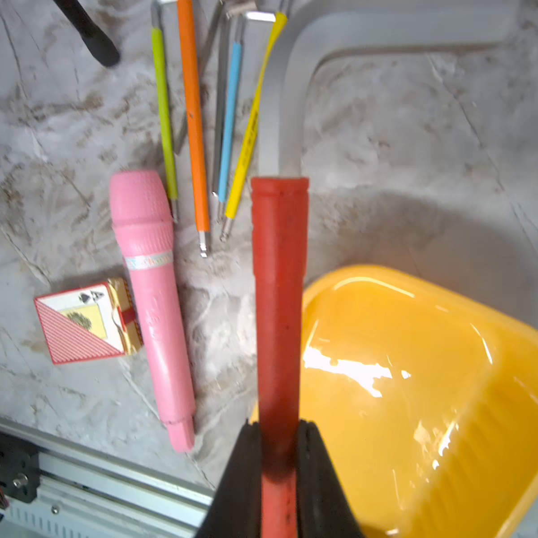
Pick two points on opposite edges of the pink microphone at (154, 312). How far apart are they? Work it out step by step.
Physical size: about 22.4 cm
Opposite edges: (135, 170), (173, 447)
Apparent size = sqrt((173 - 135)^2 + (447 - 170)^2) = 280 px
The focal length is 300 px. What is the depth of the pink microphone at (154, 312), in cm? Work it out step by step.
Distance from the camera = focal length * physical size / apparent size = 300 * 22.4 / 280 = 24.0 cm
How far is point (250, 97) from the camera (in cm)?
23.4
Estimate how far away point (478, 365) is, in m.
0.226
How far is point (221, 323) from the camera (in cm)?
27.1
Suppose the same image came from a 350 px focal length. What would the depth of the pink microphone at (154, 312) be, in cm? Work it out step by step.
Distance from the camera = focal length * physical size / apparent size = 350 * 22.4 / 280 = 28.0 cm
